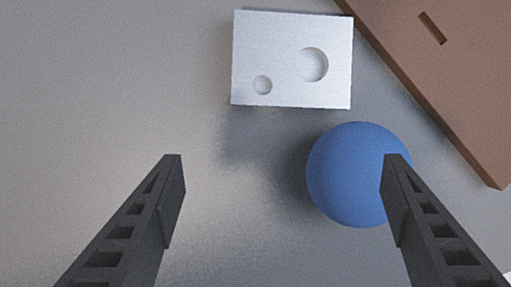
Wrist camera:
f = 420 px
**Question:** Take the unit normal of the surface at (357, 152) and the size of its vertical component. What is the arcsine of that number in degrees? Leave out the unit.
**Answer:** 54

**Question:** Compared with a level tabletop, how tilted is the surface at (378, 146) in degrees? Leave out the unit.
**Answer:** 37

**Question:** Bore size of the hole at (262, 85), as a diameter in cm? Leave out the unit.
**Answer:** 1.3

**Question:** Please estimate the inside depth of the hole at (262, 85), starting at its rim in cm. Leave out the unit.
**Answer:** 0.9

